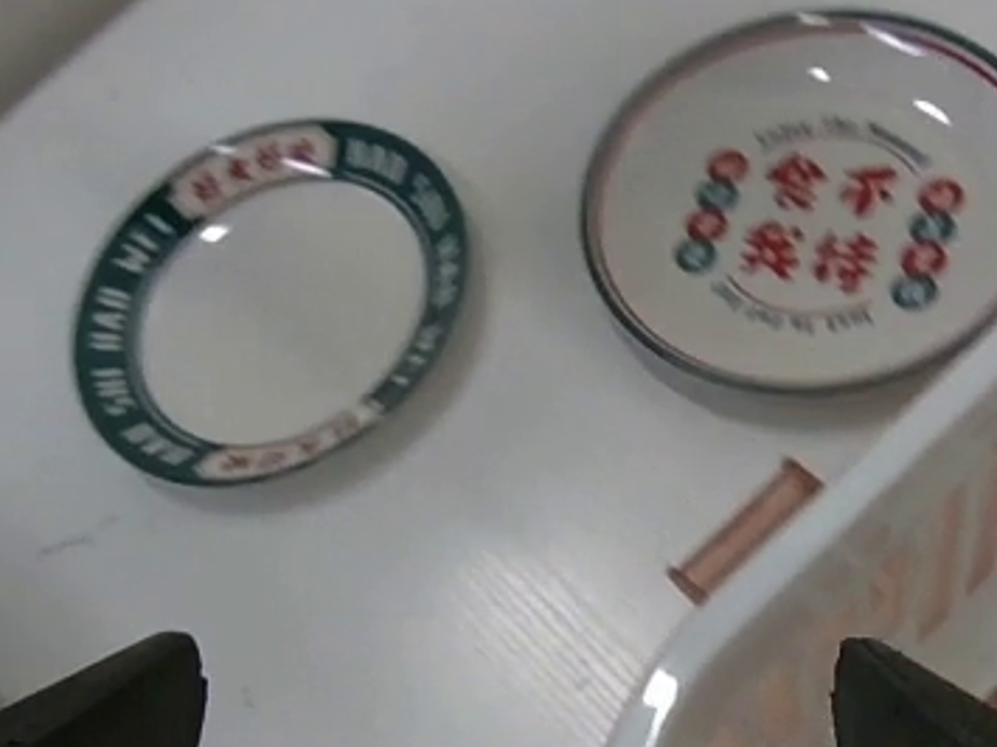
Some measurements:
Approach-axis distance from fingertips to the red-character plate at pixel (x=821, y=197), please. Give it in millimetres. No need to be exact.
Answer:
~342 millimeters.
Which way should I jog the tool to line it up with the red-character plate at pixel (x=821, y=197), left or right?
Answer:
Right.
